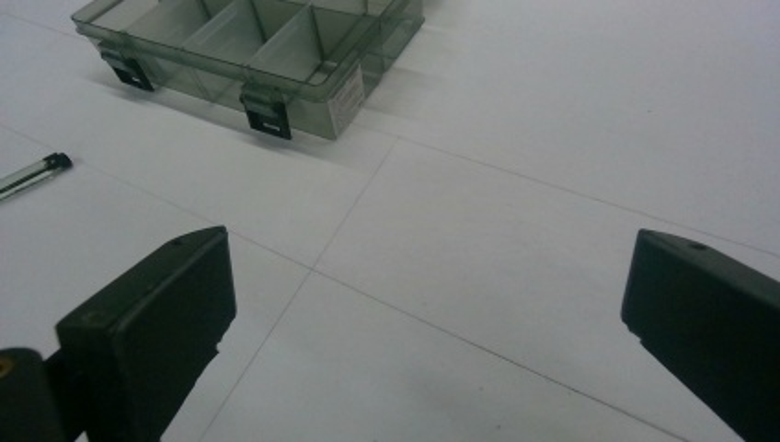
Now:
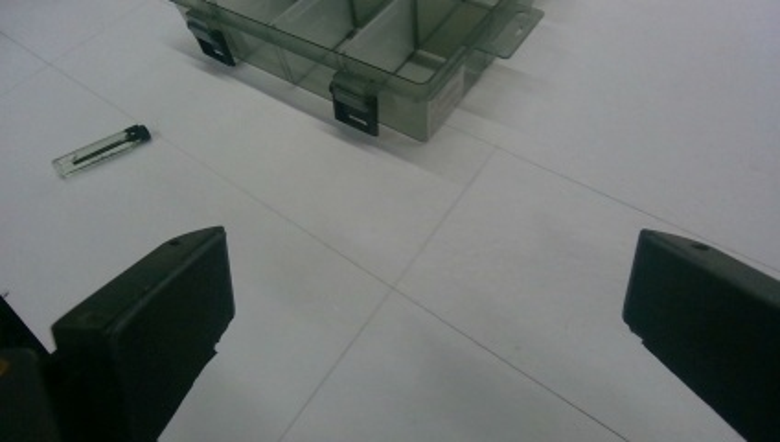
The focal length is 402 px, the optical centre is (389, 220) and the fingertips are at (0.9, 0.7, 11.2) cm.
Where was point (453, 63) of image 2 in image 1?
[347, 66]
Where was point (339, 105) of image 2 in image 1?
[252, 115]
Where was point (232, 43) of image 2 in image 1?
[148, 69]
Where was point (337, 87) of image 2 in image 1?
[247, 98]
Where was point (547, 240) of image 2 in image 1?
[449, 211]
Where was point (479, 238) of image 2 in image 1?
[387, 217]
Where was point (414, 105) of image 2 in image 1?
[317, 106]
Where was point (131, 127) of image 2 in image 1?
[50, 156]
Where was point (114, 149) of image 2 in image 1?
[34, 179]
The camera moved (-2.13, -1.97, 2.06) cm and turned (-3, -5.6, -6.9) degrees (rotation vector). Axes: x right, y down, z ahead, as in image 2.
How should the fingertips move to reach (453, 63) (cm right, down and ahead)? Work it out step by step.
Same point in image 1: (347, 66)
Lens distortion: small
Without the rotation = (347, 66) rotated by (3, 5.6, 6.9) degrees = (406, 40)
Parallax in x = 406 - 453 = -47 px
Pixels from centre = 406 - 389 = 17 px
Depth = (focal length × move right - pixels from centre × move ahead) / parallax = (402 × (-2.13) - 17 × 2.06) / (-47) = (-856.26 - 35.02) / (-47) = -891.28 / (-47) = 19.0 cm
Right of the camera = (x - centre x) × depth / focal length = (453 - 389) × 19.0 / 402 = 3.0 cm
Down from the camera = (y - centre y) × depth / focal length = (63 - 220) × 19.0 / 402 = -7.4 cm
Offset = (right, down, depth) - fingertips = (3.0, -7.4, 19.0) - (0.9, 0.7, 11.2) = (2.1, -8.1, 7.8) cm
Between the fingers? no
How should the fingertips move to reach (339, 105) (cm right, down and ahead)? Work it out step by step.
Same point in image 1: (252, 115)
Lens distortion: small
Without the rotation = (252, 115) rotated by (3, 5.6, 6.9) degrees = (307, 82)
Parallax in x = 307 - 339 = -32 px
Pixels from centre = 307 - 389 = -82 px
Depth = (focal length × move right - pixels from centre × move ahead) / parallax = (402 × (-2.13) - (-82) × 2.06) / (-32) = (-856.26 - (-168.92)) / (-32) = -687.34 / (-32) = 21.5 cm
Right of the camera = (x - centre x) × depth / focal length = (339 - 389) × 21.5 / 402 = -2.7 cm
Down from the camera = (y - centre y) × depth / focal length = (105 - 220) × 21.5 / 402 = -6.2 cm
Offset = (right, down, depth) - fingertips = (-2.7, -6.2, 21.5) - (0.9, 0.7, 11.2) = (-3.6, -6.9, 10.3) cm
Between the fingers? no
